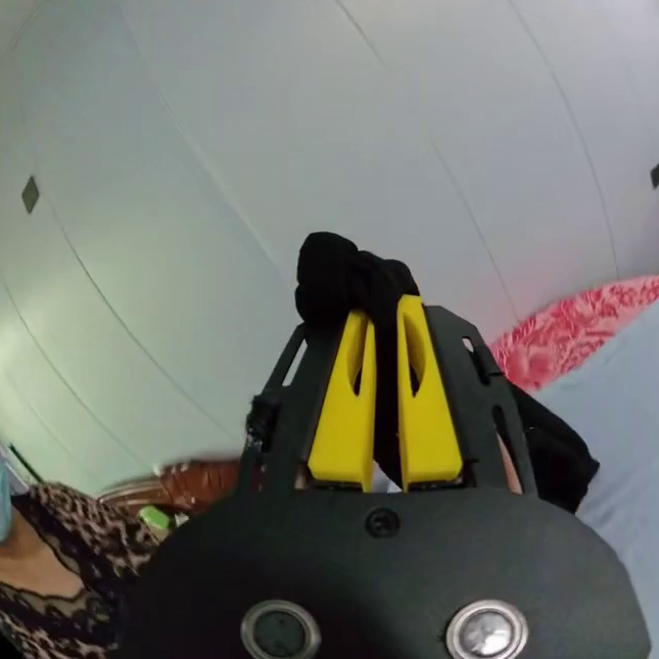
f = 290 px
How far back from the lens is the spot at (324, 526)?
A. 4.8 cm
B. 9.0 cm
A. 4.8 cm
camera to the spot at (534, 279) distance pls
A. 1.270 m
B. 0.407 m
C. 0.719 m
C. 0.719 m
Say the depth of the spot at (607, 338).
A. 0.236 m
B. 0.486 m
B. 0.486 m
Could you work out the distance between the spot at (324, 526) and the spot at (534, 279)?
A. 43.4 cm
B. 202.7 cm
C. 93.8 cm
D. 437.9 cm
C. 93.8 cm
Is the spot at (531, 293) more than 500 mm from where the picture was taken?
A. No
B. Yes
B. Yes
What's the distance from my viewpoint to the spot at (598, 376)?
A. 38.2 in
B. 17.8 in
B. 17.8 in
